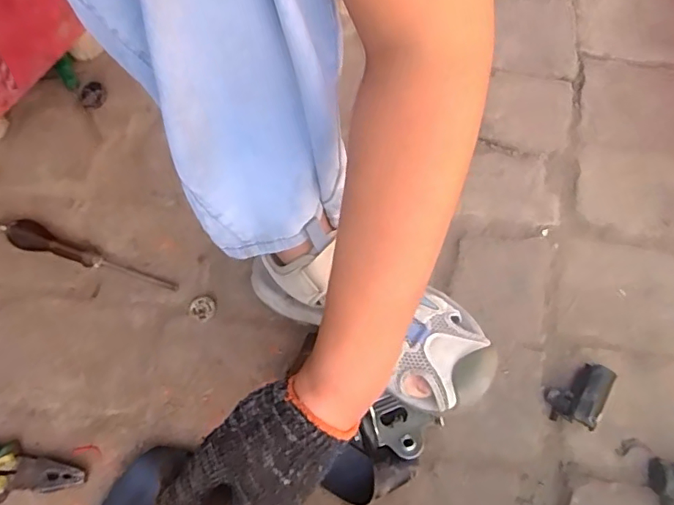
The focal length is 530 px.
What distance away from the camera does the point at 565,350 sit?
562 millimetres

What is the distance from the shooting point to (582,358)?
0.558m

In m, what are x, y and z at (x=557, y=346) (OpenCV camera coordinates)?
(0.233, 0.100, 0.563)

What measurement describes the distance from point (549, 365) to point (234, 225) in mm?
361

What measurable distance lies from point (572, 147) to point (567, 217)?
90 mm

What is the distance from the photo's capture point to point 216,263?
0.585 m

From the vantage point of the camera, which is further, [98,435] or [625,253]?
[625,253]

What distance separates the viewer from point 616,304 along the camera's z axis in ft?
1.892

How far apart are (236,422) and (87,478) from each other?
0.293 meters

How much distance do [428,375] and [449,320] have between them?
5.9cm

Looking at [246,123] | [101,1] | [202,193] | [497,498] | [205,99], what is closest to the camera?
[101,1]

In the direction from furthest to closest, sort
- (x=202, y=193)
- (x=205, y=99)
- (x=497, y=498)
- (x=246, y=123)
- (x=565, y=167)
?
1. (x=565, y=167)
2. (x=497, y=498)
3. (x=202, y=193)
4. (x=246, y=123)
5. (x=205, y=99)

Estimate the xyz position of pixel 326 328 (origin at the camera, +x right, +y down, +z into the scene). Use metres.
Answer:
(-0.006, 0.044, 0.309)

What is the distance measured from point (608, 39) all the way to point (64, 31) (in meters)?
0.652

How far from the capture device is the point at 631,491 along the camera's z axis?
507mm

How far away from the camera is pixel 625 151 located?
0.628 m

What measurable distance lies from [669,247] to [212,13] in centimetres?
56.5

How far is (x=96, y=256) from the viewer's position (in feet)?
1.890

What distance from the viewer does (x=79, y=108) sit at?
63.5 cm

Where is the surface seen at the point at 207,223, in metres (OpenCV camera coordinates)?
(-0.103, -0.023, 0.424)

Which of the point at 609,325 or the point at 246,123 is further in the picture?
the point at 609,325

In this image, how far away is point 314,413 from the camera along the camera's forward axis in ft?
0.997

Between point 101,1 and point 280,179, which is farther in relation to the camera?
point 280,179
